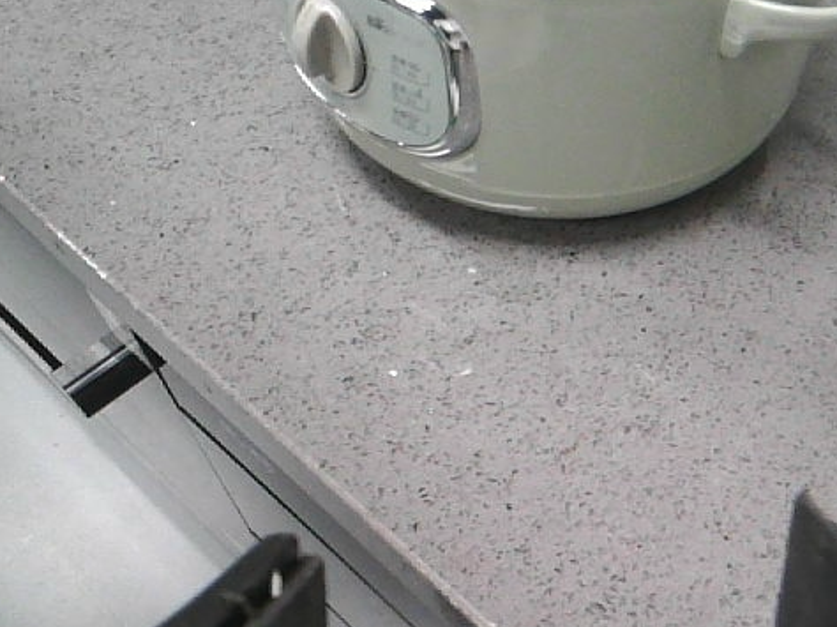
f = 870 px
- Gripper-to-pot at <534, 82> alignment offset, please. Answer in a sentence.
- The move is 4 millimeters left and 51 millimeters up.
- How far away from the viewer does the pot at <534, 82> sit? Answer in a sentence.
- Its depth is about 322 millimeters.
